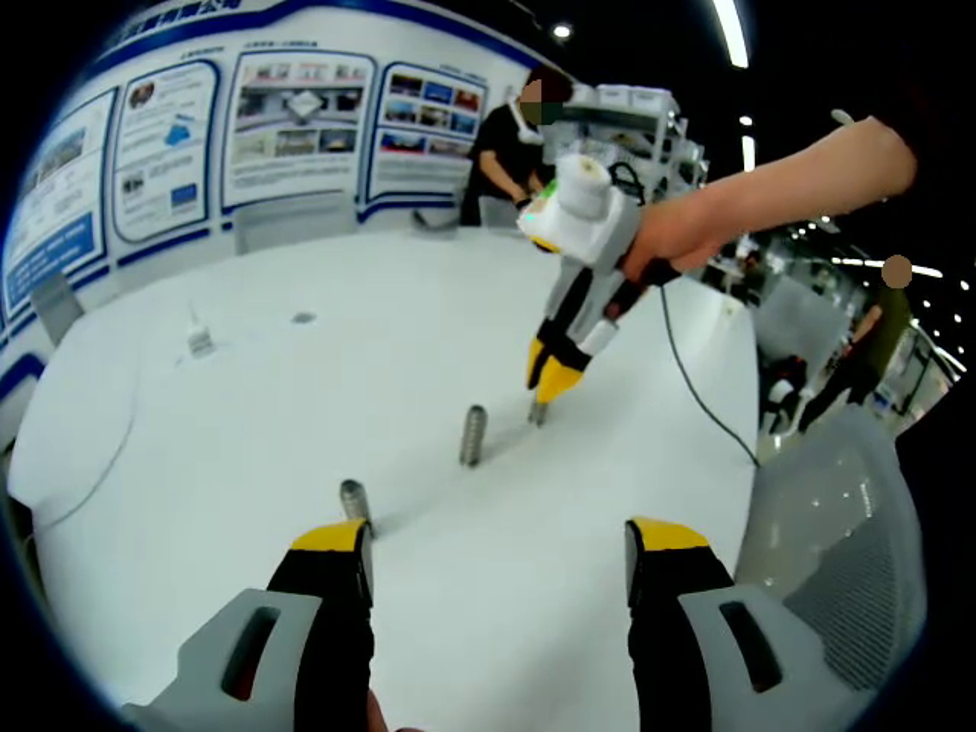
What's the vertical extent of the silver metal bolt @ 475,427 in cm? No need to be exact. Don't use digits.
Six centimetres

